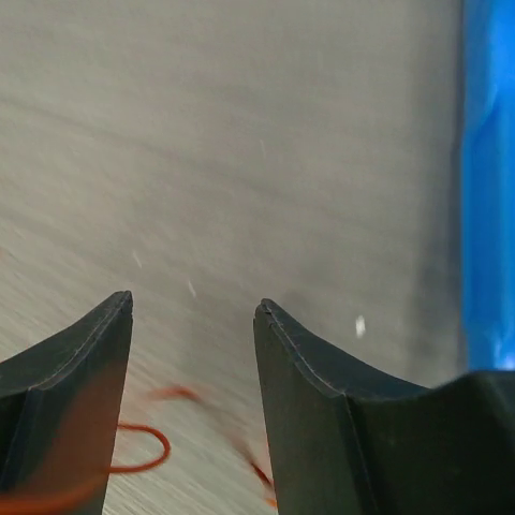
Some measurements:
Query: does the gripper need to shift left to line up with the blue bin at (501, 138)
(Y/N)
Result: N.
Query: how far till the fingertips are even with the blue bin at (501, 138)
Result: 29 millimeters.
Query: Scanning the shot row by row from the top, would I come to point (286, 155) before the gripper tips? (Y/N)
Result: Y.
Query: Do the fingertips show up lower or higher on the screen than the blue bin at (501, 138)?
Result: Lower.
